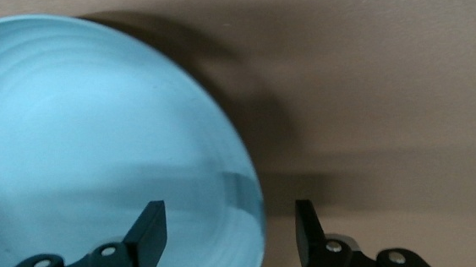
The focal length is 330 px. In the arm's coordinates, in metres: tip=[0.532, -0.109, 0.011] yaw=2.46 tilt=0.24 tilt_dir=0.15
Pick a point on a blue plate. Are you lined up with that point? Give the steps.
Blue plate: at (96, 129)
Spot straight below the gripper: (234, 201)
Offset right in the image ~ -0.077 m
Offset up in the image ~ 0.034 m
Image right, in the arm's axes = (cos(yaw), sin(yaw)) = (cos(2.46), sin(2.46)) = (-0.777, 0.630)
Image up, in the arm's axes = (-sin(yaw), cos(yaw)) = (-0.630, -0.777)
Move = offset right * image right + offset up * image up = -0.077 * (-0.777, 0.630) + 0.034 * (-0.630, -0.777) = (0.038, -0.075) m
Goal = tip + move = (0.532, -0.109) + (0.038, -0.075) = (0.570, -0.184) m
Length of the move = sqrt(0.038**2 + (-0.075)**2) = 0.084 m
Lined up (within 0.02 m)? 0.084 >= 0.02, so no
